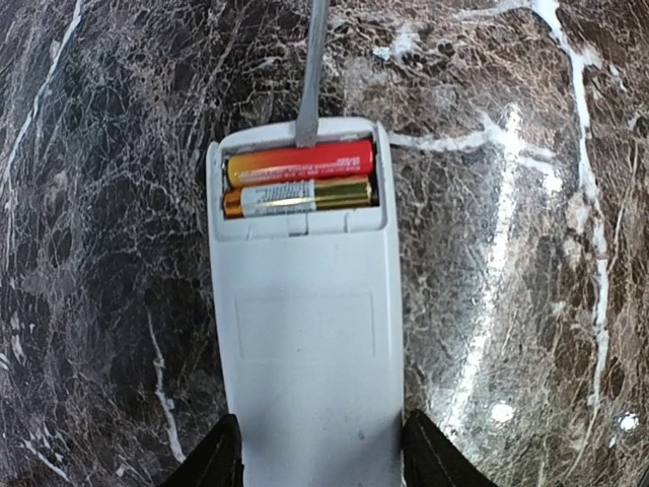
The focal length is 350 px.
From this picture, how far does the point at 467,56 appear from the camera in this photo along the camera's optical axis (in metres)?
0.101

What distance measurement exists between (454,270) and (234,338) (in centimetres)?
6.9

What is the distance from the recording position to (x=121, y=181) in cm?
11.7

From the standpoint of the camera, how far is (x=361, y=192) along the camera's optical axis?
0.089 meters

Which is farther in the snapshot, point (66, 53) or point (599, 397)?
point (66, 53)

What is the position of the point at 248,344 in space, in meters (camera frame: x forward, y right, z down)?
(0.090, -0.018, 0.027)

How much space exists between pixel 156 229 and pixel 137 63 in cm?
7.0

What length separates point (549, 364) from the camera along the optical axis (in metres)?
0.100

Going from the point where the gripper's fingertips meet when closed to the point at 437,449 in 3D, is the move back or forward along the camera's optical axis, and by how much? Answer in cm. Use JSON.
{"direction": "back", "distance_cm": 2.4}

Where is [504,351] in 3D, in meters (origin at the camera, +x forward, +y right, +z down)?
(0.102, 0.064, 0.036)

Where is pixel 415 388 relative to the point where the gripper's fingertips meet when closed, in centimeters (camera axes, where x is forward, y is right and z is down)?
(1.4, 3.1, -0.6)

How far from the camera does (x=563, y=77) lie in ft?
0.315

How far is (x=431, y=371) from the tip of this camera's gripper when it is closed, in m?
0.040

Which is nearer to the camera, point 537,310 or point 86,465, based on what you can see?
point 537,310

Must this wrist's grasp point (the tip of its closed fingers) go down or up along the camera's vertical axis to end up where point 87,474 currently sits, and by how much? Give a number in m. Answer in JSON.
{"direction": "down", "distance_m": 0.066}

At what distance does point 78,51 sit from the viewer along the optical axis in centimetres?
12.0

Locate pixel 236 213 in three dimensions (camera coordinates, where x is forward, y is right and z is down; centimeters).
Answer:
(9.3, -2.1, -0.8)

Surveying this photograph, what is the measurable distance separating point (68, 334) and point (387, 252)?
0.452 feet

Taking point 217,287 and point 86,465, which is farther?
point 86,465

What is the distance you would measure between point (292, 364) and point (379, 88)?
0.089 m

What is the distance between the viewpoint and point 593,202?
9.6 cm

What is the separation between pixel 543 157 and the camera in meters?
0.099

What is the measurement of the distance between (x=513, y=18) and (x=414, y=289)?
0.109 m

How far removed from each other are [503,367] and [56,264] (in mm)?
182

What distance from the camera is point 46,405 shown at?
12.8 centimetres
